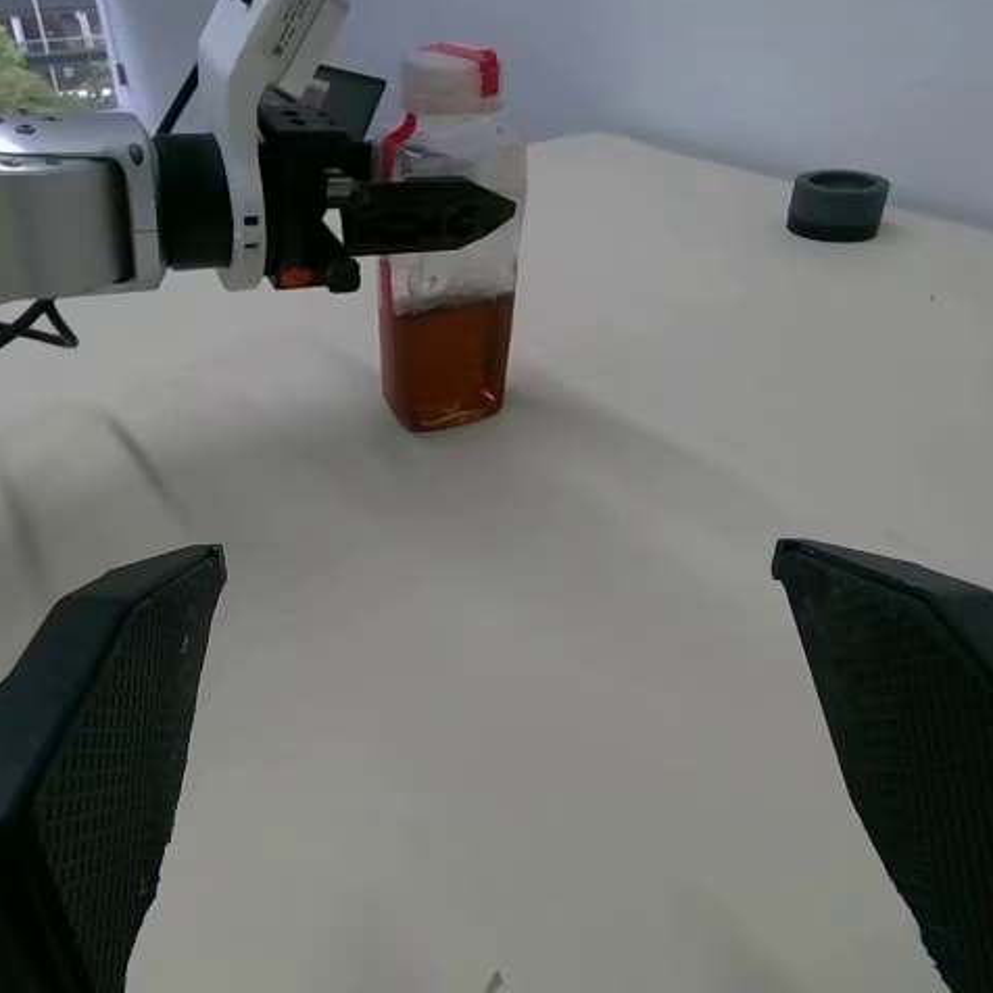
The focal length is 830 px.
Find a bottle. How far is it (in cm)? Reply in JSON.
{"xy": [445, 303], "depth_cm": 36.2}
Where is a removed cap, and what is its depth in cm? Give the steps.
Pixel: (835, 201)
Edges: (794, 197), (880, 214)
Size in the image = sqrt((880 - 794)^2 + (214 - 197)^2) = 88 px
Actual size: about 6.0 cm
Depth = focal length * actual size / size in the image = 830 * 6.0 / 88 = 56.6 cm
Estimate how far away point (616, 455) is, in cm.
36.9
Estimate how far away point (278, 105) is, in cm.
31.6
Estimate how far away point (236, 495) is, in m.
0.356
